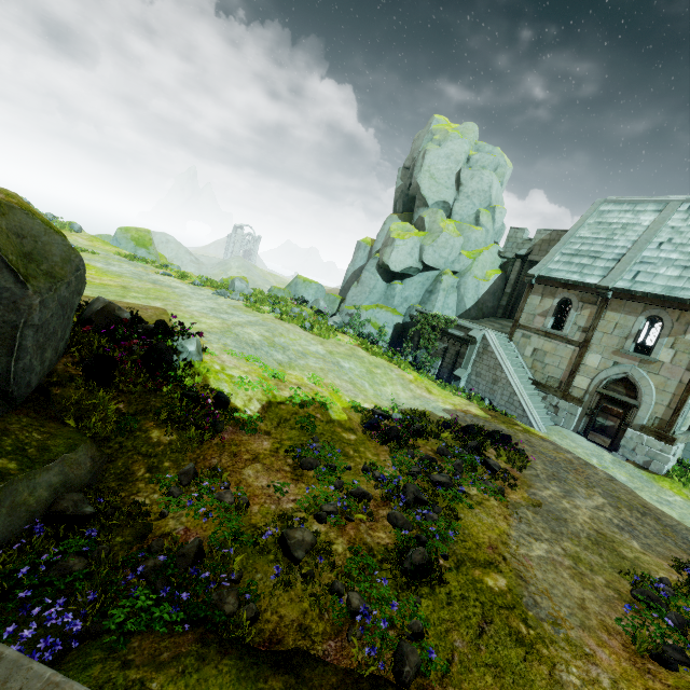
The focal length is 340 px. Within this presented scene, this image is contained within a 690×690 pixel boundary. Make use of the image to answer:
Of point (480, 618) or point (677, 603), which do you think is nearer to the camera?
point (480, 618)

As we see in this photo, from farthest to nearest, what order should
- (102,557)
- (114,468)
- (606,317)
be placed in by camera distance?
(606,317), (114,468), (102,557)

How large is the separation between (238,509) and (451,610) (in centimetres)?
392

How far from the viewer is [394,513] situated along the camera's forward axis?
23.5 feet

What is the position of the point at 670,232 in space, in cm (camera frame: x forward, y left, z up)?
(1764, -1662, 576)

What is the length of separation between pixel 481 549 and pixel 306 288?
24022mm

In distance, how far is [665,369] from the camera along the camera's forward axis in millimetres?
15367

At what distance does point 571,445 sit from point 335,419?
40.3 ft

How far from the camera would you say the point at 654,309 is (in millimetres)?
15867

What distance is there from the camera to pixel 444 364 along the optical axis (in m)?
21.9

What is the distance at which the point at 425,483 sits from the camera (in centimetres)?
911

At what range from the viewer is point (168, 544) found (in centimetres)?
523

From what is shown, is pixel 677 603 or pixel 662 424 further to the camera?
pixel 662 424

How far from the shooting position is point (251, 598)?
15.4 ft

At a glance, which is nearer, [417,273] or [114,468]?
[114,468]

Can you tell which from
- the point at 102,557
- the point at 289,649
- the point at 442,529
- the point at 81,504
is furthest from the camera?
the point at 442,529

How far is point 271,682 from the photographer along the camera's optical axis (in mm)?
3795

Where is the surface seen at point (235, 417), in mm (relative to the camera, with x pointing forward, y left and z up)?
(8766, 2780, -1849)

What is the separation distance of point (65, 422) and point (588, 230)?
2560cm

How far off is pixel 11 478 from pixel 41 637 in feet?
6.90

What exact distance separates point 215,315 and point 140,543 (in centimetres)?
1156

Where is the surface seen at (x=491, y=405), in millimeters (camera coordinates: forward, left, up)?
(18016, -7628, -3181)

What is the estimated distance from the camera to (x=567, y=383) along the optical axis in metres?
18.3
